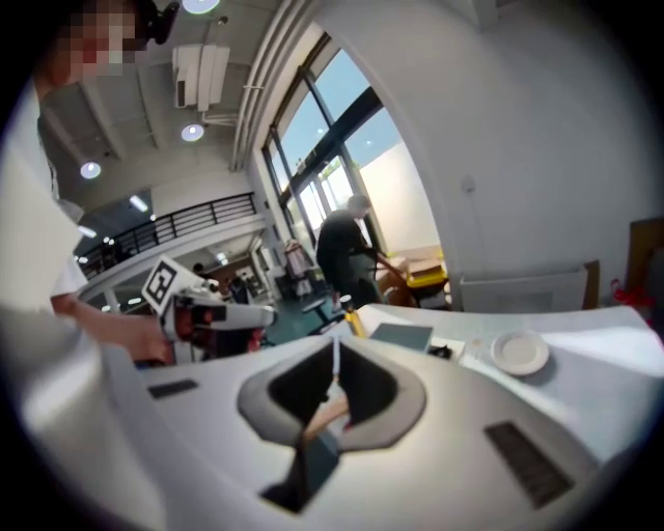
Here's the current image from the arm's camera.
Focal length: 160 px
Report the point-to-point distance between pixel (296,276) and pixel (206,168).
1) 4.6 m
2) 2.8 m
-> 1)
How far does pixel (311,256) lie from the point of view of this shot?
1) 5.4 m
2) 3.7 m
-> 2)
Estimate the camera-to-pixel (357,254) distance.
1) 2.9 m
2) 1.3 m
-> 2)
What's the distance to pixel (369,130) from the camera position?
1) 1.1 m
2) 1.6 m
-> 2)
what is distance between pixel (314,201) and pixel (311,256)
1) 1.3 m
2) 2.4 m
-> 1)
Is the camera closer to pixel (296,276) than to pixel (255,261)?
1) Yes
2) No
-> 1)
